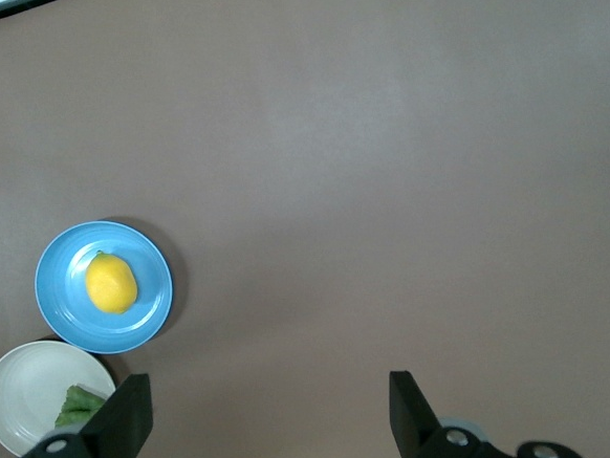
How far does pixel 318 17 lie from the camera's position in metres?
0.572

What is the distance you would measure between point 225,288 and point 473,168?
1.350 ft

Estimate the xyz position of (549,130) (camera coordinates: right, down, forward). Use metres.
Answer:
(0.362, -0.146, 0.601)

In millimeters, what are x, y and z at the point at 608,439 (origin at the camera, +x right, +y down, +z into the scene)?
(494, 343, 664)

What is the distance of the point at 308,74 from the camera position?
581mm

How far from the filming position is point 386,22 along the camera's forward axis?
576mm

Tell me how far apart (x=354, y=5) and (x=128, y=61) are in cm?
33.1

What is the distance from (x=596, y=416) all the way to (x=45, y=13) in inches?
40.92

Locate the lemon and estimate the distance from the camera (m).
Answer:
[110,283], 0.542 m

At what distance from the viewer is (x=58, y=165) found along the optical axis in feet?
1.917

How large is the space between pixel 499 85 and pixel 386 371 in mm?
462

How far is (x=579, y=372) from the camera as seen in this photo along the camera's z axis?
25.53 inches

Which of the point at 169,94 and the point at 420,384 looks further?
the point at 420,384

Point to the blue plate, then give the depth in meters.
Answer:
[150, 292], 0.602 meters

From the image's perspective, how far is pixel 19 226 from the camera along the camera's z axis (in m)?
0.594

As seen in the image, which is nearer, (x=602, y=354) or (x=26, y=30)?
(x=26, y=30)

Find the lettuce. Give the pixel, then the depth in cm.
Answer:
[81,405], 60.9 cm

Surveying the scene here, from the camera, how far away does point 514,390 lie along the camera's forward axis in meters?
0.648

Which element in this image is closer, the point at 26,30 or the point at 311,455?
the point at 26,30

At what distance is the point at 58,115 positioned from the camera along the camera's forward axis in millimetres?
576
